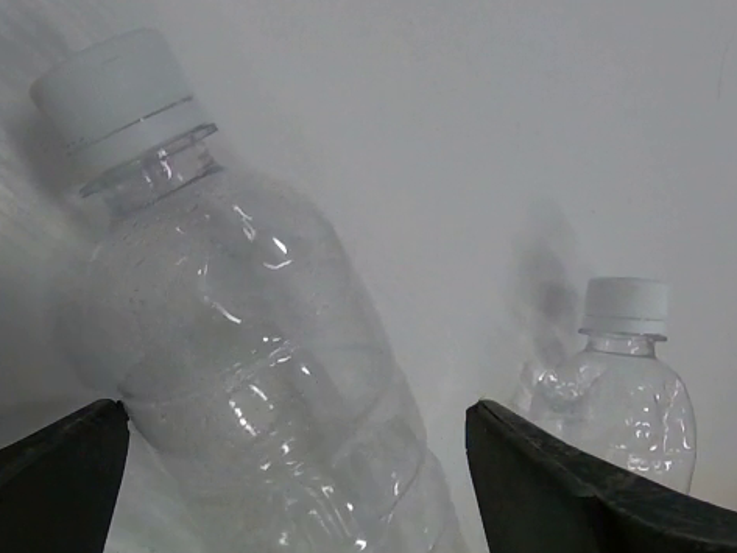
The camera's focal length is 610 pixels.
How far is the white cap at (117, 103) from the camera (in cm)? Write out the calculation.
Actual size ≈ 2.6 cm
Opposite edges: (89, 47), (142, 151)
Size in the image = sqrt((142 - 89)^2 + (151 - 47)^2) = 117 px
Distance = focal length * actual size / size in the image = 610 * 2.6 / 117 = 13.6 cm
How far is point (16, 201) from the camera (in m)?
0.142
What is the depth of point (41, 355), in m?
0.149
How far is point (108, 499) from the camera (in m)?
0.139
